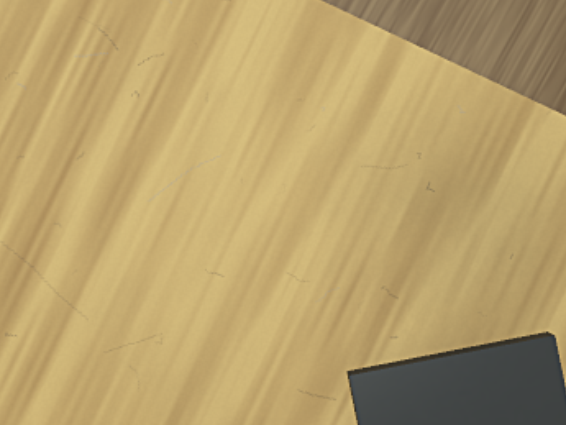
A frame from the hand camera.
Q1. Estimate the distance between the camera and the surface at (x=427, y=89).
A1. Maybe 19.3 centimeters.

Q2. I want to know how far the surface at (x=547, y=22) is from the camera.
A2. Its depth is about 19.6 centimeters.

Q3. I'd like the distance from the camera to the surface at (x=68, y=212).
A3. Its depth is about 18.8 centimeters.

Q4. How far into the scene is the surface at (x=109, y=230), counting from the camera?
A4. It's about 18.9 centimeters away.

Q5. What is the depth value of the surface at (x=461, y=284)?
A5. 19.6 centimeters or so.

Q6. what is distance between the surface at (x=109, y=230) and the surface at (x=427, y=89)
A6. Roughly 9.8 centimeters in a straight line.

